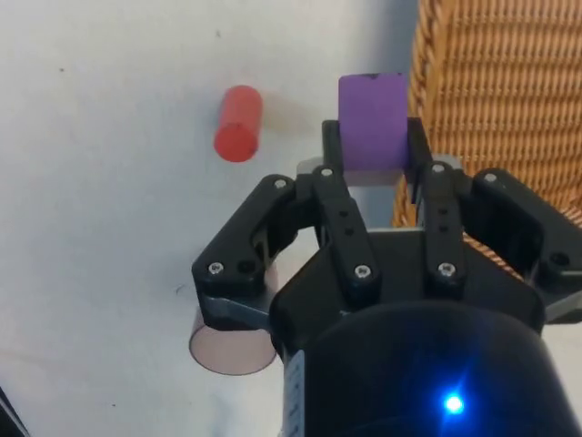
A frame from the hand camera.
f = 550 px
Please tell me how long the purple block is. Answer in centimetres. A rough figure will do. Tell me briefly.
It's about 4 cm long.
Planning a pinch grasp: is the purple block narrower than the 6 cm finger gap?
yes
